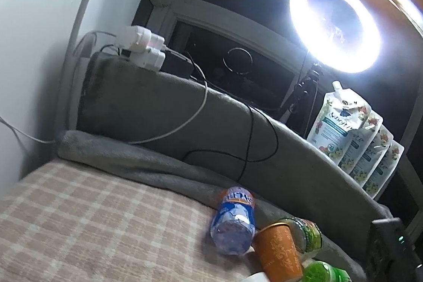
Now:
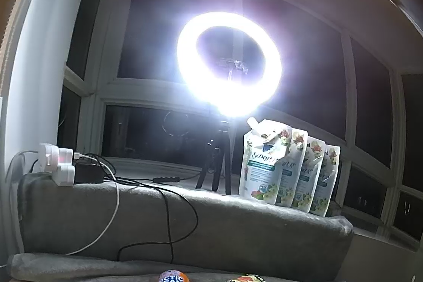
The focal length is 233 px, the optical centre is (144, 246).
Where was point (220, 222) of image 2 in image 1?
[295, 159]
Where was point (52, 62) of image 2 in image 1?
out of view
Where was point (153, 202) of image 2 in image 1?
[240, 115]
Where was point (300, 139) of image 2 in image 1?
[374, 122]
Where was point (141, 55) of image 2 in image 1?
out of view
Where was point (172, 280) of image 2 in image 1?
[243, 197]
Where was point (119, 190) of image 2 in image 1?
[208, 91]
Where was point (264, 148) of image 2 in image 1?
[342, 113]
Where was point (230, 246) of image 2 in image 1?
[296, 187]
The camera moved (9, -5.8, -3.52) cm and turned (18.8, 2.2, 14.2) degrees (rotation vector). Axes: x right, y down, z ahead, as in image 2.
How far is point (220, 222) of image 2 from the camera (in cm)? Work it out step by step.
In image 1: (295, 159)
Lens distortion: too large to triangulate
Estimated depth ≈ 44.8 cm
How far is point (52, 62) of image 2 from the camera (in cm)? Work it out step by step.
In image 1: out of view, so can't triangulate
Estimated depth ≈ 48.9 cm
